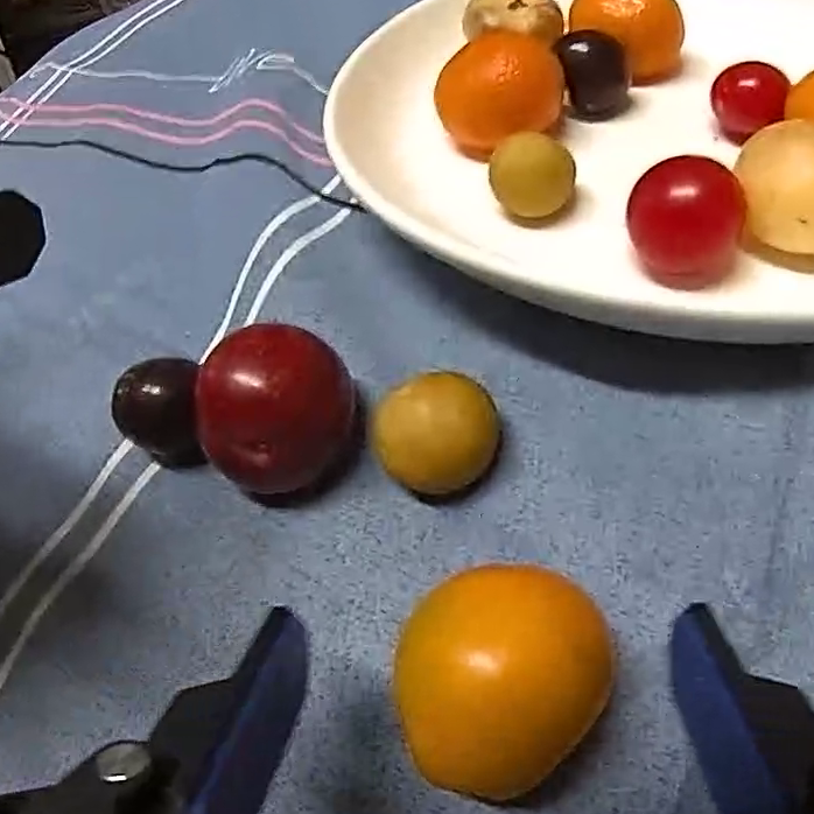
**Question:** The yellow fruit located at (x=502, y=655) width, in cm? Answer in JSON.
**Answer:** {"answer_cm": 3.6}

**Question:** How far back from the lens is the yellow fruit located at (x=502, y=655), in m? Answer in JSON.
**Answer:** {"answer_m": 0.106}

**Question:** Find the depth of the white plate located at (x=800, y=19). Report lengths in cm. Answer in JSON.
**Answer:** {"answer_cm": 25.8}

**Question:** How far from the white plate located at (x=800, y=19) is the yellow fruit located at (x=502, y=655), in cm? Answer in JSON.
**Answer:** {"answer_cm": 29.9}

